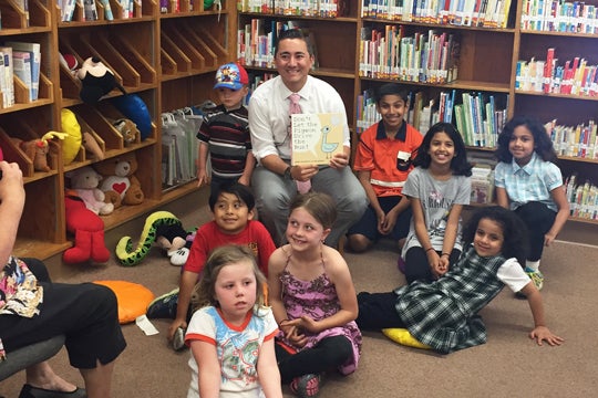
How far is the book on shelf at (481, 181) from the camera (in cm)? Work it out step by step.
Opposite edges: (482, 164), (482, 204)
Physical span ≈ 24.1 cm
Span in the image = 204 - 164 = 40 px
Focal length ≈ 820 px
Distance from the camera = focal length · physical span / span in the image = 820 · 24.1 / 40 = 494.1 cm
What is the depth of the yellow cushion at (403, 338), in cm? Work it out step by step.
Opposite edges: (381, 331), (430, 347)
Physical span ≈ 21.0 cm
Span in the image = √((430 - 381)² + (347 - 331)²) = 52 px
Distance from the camera = focal length · physical span / span in the image = 820 · 21.0 / 52 = 331.2 cm
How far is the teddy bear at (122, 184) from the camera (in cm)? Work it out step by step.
Opposite edges: (121, 155), (131, 205)
Physical span ≈ 27.5 cm
Span in the image = √((131 - 121)² + (205 - 155)²) = 51 px
Distance from the camera = focal length · physical span / span in the image = 820 · 27.5 / 51 = 442.2 cm
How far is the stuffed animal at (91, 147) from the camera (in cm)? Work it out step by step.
Opposite edges: (82, 132), (102, 159)
Physical span ≈ 16.7 cm
Span in the image = √((102 - 82)² + (159 - 132)²) = 34 px
Distance from the camera = focal length · physical span / span in the image = 820 · 16.7 / 34 = 402.8 cm
